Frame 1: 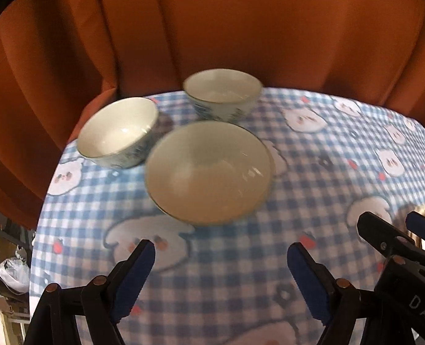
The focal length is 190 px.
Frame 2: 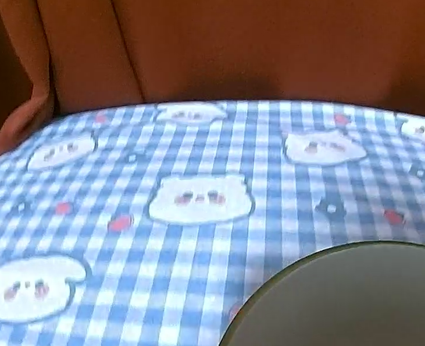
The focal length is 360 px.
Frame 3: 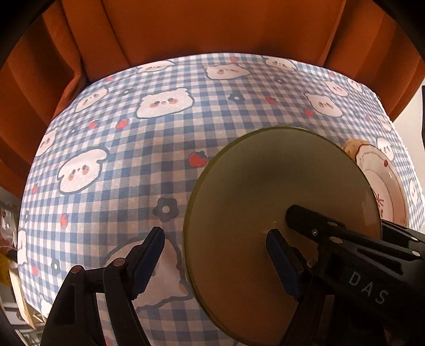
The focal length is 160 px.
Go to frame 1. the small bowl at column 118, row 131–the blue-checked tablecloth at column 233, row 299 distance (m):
0.291
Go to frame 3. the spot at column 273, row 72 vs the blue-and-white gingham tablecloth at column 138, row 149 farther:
spot at column 273, row 72
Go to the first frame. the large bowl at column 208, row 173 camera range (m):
0.228
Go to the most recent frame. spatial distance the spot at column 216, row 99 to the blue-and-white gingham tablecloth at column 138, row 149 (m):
0.154
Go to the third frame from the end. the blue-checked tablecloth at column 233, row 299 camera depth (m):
0.169
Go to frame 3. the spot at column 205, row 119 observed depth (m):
0.232
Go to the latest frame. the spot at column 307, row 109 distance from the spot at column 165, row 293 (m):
0.370
